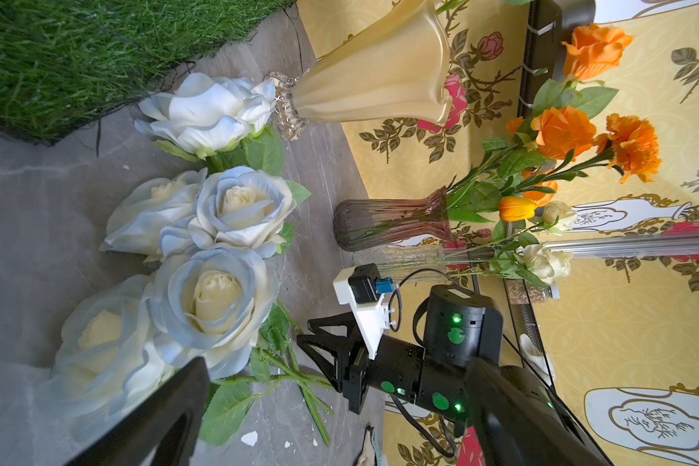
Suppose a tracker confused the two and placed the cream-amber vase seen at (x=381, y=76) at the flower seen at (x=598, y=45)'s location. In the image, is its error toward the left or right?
Right.
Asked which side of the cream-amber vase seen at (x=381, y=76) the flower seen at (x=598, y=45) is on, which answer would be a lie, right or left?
Left.
